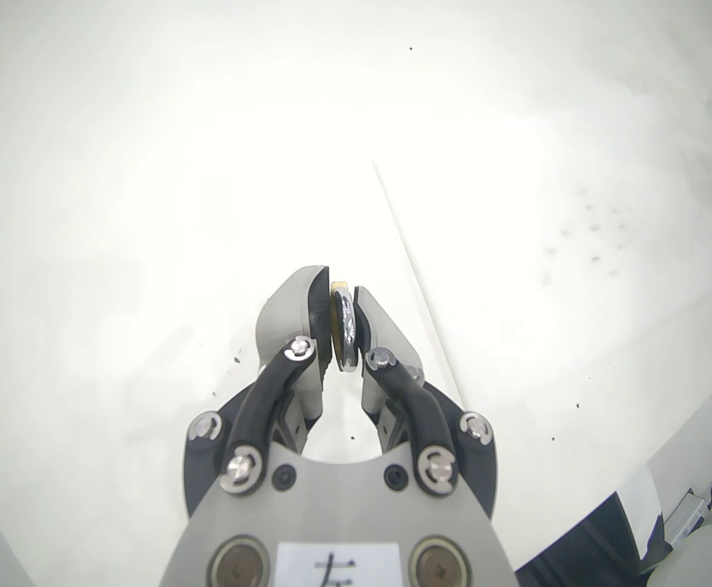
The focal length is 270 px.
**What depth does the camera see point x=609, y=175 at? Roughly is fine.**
21 cm

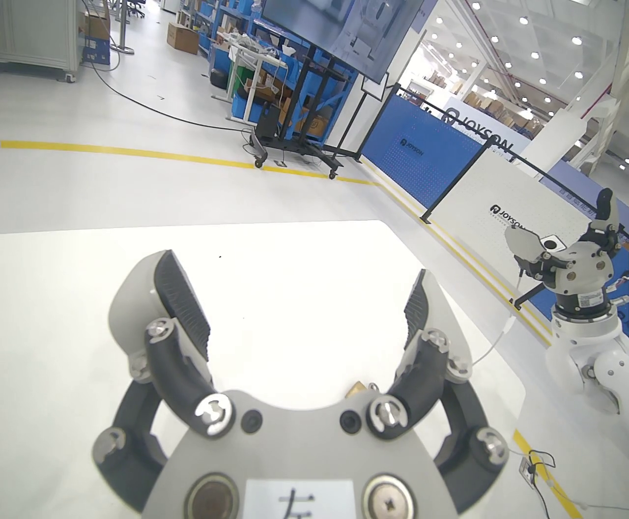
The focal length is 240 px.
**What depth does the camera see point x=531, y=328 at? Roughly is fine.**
240 cm

